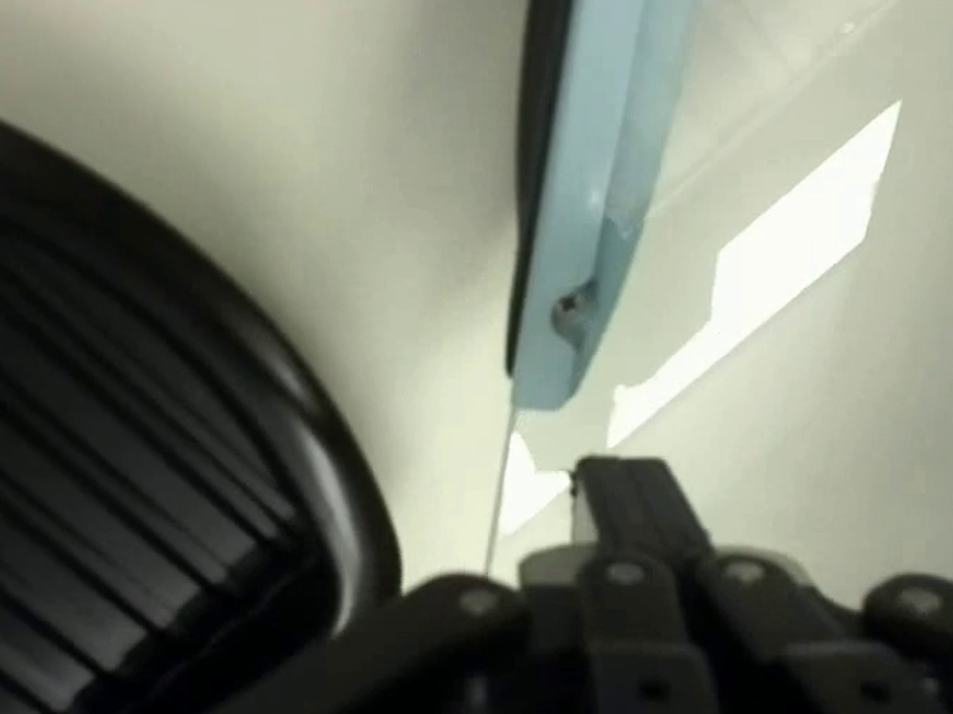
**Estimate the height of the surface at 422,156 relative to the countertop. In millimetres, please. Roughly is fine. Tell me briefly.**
Its height is 0 millimetres.

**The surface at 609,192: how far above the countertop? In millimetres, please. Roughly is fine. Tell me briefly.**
It's 48 millimetres up.

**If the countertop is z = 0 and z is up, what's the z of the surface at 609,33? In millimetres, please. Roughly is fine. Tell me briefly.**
It's 49 millimetres up.

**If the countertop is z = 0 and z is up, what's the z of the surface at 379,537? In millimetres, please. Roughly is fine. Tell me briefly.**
Its height is 30 millimetres.

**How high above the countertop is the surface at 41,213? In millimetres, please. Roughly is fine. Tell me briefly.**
Its height is 30 millimetres.

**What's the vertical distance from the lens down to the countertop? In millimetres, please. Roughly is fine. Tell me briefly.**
It's 214 millimetres up.

